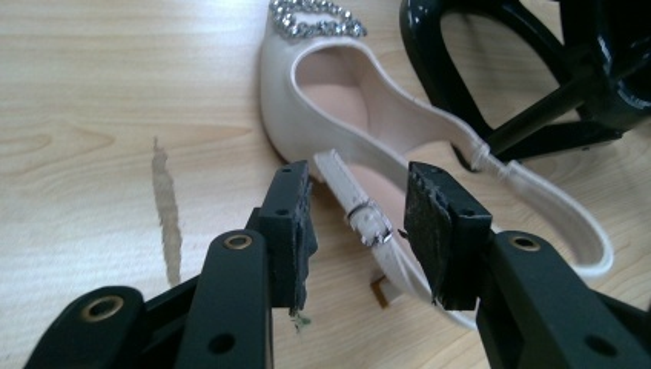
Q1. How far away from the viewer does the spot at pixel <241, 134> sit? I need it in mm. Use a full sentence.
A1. Looking through the camera, the spot at pixel <241, 134> is about 197 millimetres away.

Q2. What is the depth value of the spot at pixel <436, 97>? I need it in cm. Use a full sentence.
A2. Along the camera's viewing axis, the spot at pixel <436, 97> is 27.7 centimetres out.

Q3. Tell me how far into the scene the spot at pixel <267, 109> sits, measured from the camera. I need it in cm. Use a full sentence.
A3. Measured from the camera, the spot at pixel <267, 109> is 19.2 centimetres away.

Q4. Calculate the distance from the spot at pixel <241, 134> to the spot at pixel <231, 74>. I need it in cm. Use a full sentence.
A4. The real-world distance between the spot at pixel <241, 134> and the spot at pixel <231, 74> is approximately 4.4 centimetres.

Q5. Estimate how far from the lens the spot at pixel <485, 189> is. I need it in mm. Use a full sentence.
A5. The range from the camera to the spot at pixel <485, 189> is 266 millimetres.

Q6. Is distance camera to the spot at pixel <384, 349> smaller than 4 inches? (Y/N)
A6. N

